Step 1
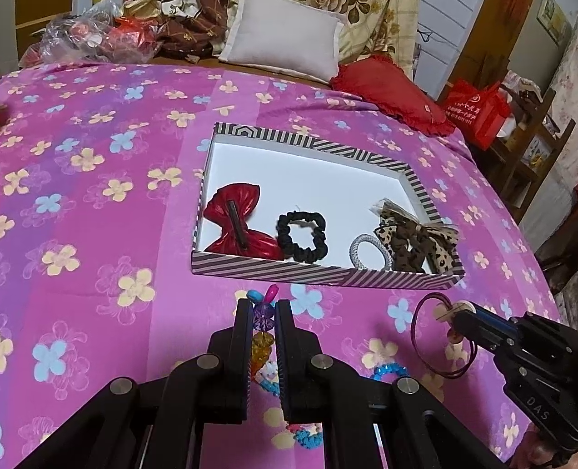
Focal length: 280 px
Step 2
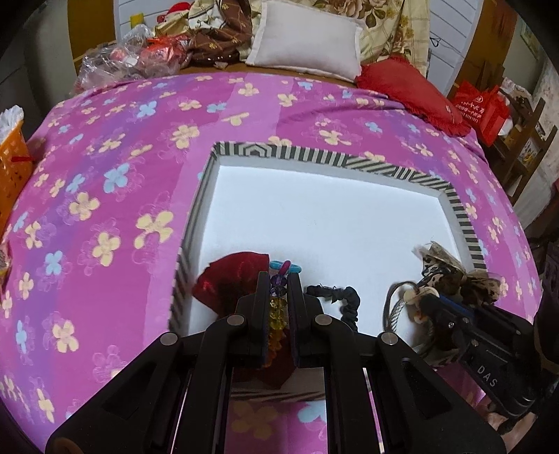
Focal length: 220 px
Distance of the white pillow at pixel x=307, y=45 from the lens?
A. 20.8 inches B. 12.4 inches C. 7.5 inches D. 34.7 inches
A. 20.8 inches
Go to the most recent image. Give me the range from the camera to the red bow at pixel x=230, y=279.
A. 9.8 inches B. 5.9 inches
B. 5.9 inches
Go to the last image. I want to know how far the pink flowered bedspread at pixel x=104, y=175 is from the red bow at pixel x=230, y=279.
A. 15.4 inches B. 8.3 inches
B. 8.3 inches
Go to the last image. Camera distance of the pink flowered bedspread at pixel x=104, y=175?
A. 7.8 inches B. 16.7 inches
A. 7.8 inches
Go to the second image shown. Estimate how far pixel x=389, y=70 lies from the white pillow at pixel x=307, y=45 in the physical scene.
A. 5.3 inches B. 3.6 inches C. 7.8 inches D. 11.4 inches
D. 11.4 inches
